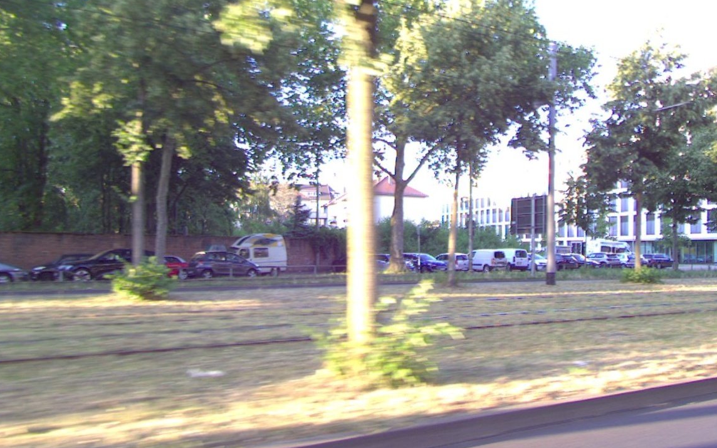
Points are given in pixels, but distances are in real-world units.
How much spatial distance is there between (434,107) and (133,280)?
34.8 ft

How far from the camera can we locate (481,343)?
9.14 m

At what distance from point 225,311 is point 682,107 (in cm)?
1965

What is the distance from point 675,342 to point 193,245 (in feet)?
113

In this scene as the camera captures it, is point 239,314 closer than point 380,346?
No

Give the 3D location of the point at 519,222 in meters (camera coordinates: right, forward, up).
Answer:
(9.48, 36.33, 0.11)

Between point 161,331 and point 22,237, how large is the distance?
29315mm

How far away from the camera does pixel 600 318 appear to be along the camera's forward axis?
474 inches

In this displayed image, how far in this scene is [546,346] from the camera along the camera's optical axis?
8989mm

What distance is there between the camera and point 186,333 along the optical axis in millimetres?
9425

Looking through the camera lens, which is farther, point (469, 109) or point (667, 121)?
point (667, 121)

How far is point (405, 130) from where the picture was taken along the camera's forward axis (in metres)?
19.3

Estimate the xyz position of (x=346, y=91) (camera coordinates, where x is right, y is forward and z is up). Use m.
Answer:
(-0.12, 5.79, 1.18)

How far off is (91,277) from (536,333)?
801 inches

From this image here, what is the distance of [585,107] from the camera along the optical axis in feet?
84.5

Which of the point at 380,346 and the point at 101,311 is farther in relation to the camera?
the point at 101,311

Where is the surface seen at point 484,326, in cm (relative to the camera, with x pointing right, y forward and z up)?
(219, 1069, -170)

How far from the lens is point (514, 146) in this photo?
2051cm

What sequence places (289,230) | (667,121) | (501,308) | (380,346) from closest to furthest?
(380,346)
(501,308)
(667,121)
(289,230)

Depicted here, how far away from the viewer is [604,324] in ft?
36.9

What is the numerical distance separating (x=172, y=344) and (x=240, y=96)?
8.45 m

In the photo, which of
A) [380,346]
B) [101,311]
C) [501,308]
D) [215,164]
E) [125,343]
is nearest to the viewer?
[380,346]

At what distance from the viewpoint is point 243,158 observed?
3762cm
